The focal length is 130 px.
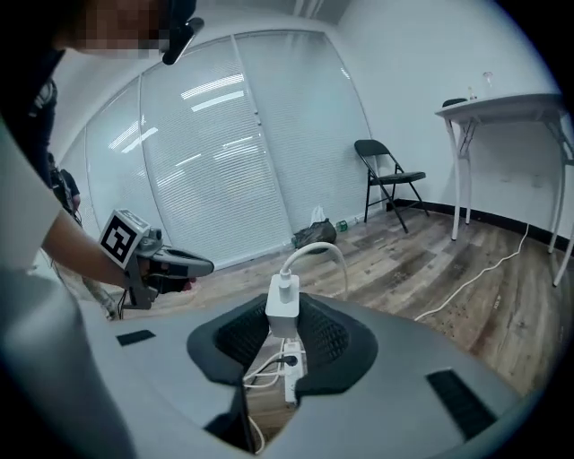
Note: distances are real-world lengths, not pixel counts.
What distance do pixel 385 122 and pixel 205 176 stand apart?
179.4cm

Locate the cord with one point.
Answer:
(316, 246)

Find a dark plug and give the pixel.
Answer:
(286,359)

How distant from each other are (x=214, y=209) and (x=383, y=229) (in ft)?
4.727

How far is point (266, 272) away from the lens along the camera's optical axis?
937 millimetres

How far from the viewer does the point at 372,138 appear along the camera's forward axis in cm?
114.0

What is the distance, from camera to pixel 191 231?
1.081 meters

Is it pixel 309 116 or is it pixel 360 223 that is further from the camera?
pixel 360 223

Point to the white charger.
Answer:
(284, 304)

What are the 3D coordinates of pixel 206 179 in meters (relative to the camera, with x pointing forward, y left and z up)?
(1.011, 0.657, 0.394)

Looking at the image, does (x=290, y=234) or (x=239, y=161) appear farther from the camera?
(x=290, y=234)

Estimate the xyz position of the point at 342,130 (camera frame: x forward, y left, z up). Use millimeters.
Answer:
(1081, -550, 926)

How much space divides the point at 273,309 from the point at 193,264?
7.28 inches

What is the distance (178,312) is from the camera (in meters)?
0.683

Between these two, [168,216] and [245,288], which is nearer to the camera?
[245,288]

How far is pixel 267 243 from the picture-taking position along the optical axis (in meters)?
1.221

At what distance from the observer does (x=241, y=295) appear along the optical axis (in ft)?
2.493

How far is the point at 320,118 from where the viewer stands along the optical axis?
102.8 centimetres

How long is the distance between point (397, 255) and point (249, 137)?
4.484 ft

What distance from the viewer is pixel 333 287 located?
62.7cm
